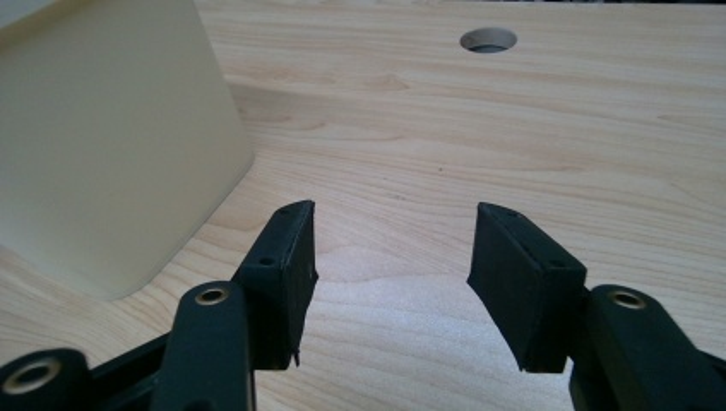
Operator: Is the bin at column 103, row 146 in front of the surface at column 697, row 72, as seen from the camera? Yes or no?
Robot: Yes
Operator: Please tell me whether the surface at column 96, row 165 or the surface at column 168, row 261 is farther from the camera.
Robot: surface at column 168, row 261
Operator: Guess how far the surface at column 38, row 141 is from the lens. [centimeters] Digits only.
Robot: 14.7
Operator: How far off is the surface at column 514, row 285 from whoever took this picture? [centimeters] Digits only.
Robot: 7.9
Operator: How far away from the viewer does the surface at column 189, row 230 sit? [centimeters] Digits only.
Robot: 22.9
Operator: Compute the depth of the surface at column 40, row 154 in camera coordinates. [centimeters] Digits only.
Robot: 14.9
